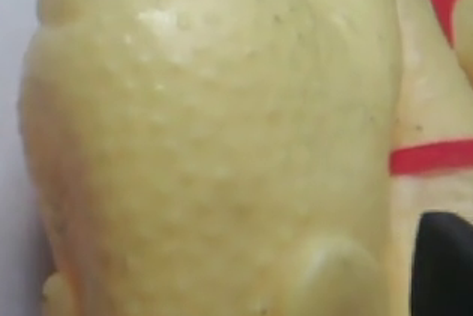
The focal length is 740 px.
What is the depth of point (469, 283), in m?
0.093
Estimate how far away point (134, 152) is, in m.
0.126
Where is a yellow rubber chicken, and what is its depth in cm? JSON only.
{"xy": [207, 107], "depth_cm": 12.8}
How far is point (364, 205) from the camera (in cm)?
13.8
